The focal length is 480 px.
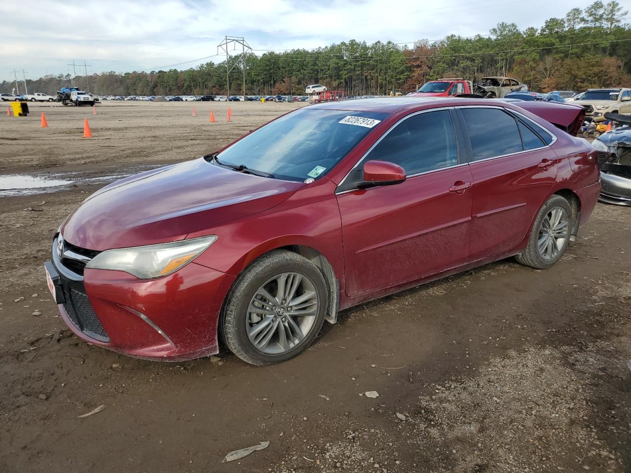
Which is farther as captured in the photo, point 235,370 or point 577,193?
point 577,193

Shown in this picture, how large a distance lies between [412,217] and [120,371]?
2200 mm

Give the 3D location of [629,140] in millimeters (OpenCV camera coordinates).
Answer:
(4781, -1461, 7258)

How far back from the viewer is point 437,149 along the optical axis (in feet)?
12.1

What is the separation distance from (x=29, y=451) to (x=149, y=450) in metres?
0.57

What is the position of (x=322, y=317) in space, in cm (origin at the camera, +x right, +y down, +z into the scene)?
(5, 54, 315)

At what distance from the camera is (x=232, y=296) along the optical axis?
2.74 metres

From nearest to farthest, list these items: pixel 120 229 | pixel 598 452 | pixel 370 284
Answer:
pixel 598 452 → pixel 120 229 → pixel 370 284

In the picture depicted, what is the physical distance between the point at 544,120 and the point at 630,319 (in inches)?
78.0

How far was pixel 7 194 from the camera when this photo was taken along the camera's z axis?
7.72 m

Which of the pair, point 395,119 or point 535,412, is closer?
point 535,412

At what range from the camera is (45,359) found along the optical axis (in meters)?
3.04

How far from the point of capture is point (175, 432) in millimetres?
2430

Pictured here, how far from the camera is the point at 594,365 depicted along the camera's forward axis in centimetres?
306

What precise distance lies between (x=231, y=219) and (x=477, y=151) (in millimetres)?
2239

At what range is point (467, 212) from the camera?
12.4ft

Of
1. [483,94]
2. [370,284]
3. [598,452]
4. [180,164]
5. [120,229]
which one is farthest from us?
[483,94]

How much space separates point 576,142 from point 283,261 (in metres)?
3.48

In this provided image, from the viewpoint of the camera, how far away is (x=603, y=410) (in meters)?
2.61

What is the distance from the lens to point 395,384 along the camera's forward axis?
2840 millimetres

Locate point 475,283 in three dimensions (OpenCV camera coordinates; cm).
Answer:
(147, 43, 436)

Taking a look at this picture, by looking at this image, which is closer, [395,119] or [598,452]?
[598,452]

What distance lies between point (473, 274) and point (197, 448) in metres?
3.16
